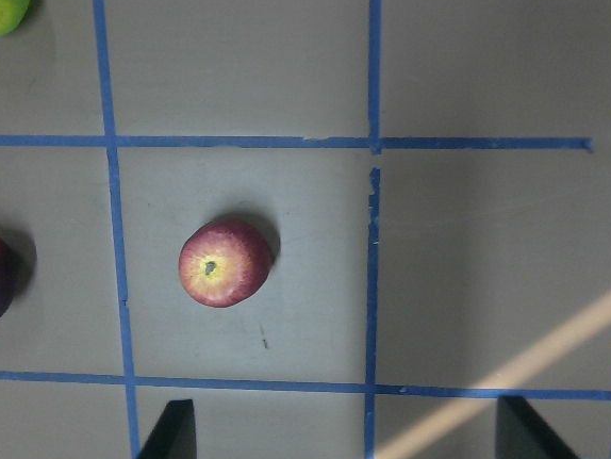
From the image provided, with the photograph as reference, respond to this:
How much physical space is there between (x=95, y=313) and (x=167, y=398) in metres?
0.11

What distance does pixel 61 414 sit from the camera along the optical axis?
513 mm

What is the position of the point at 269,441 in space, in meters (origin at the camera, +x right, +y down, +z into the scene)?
(-0.037, 0.217, 0.505)

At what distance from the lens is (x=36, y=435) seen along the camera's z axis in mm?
520

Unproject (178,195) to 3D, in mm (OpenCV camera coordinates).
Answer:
(-118, -32, 459)

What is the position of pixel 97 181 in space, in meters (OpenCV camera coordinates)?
(-0.194, -0.045, 0.460)

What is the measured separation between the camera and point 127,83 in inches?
17.33

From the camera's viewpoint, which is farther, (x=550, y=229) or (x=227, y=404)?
(x=227, y=404)

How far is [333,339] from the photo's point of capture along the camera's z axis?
479 mm

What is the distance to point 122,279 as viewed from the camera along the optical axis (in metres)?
0.48

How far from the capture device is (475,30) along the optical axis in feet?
1.36

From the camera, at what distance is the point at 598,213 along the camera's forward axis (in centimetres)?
43.9

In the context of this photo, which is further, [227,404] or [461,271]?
[227,404]

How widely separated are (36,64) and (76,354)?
0.28 meters

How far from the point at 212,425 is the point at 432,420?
0.22 metres

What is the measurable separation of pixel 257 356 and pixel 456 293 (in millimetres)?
201

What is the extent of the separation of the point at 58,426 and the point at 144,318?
0.16 m

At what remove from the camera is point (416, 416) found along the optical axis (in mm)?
490

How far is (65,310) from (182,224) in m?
0.15

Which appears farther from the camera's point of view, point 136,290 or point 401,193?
point 136,290

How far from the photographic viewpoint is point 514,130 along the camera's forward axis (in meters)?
0.43
